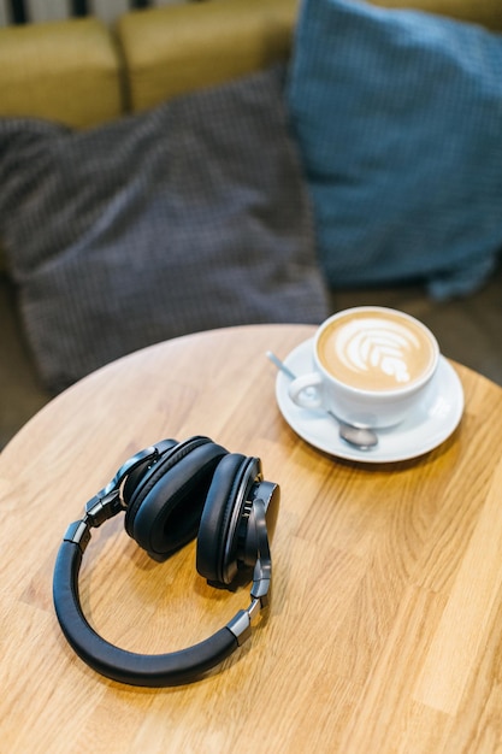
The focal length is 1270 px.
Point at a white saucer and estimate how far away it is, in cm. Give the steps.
Position in the image: (389, 440)
Edges: (281, 411), (459, 420)
Span in the image = sqrt((459 - 281)**2 + (420 - 411)**2) = 178 px
Real span ~ 14.8 cm
Depth = focal length * real span / span in the image = 1270 * 14.8 / 178 = 105.6 cm
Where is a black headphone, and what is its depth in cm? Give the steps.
Position in the image: (164, 528)
Edges: (104, 675), (231, 453)
Span in the image = sqrt((231 - 104)**2 + (675 - 453)**2) = 256 px
Real span ~ 18.5 cm
Depth = focal length * real span / span in the image = 1270 * 18.5 / 256 = 91.8 cm
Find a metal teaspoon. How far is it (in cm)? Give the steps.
Position in the image: (343, 429)
Edges: (266, 354), (371, 448)
Span in the image = sqrt((371 - 266)**2 + (448 - 354)**2) = 141 px
Real span ~ 11.4 cm
Depth = focal length * real span / span in the image = 1270 * 11.4 / 141 = 102.7 cm
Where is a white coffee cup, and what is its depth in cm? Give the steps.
Position in the image: (368, 366)
Edges: (290, 396), (436, 340)
Span in the image = sqrt((436 - 290)**2 + (396 - 340)**2) = 156 px
Real span ~ 12.7 cm
Depth = focal length * real span / span in the image = 1270 * 12.7 / 156 = 103.4 cm
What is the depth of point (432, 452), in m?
1.042
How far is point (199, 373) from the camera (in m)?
1.106
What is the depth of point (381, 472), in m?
1.026
